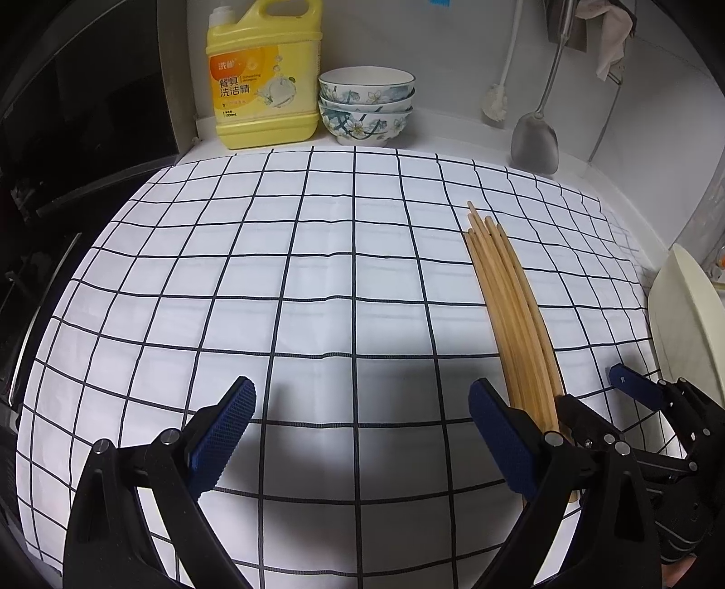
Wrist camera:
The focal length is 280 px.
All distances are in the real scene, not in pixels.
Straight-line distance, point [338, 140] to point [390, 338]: 27.9cm.
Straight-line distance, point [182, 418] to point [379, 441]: 10.6cm.
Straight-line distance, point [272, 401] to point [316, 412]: 2.4cm.
